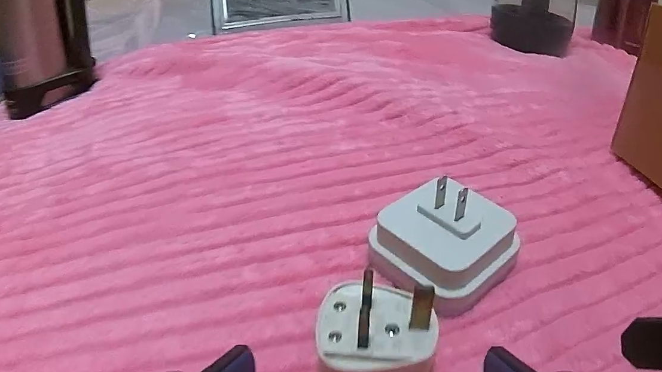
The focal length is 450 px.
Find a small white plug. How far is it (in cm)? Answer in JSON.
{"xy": [376, 340], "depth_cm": 17.2}
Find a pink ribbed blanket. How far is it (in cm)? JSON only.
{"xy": [201, 200], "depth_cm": 26.3}
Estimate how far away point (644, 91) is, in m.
0.28
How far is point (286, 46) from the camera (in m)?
0.47
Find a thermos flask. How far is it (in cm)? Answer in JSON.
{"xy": [37, 1], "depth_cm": 33.8}
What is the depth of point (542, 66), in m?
0.49
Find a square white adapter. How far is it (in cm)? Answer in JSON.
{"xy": [444, 244], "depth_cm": 20.5}
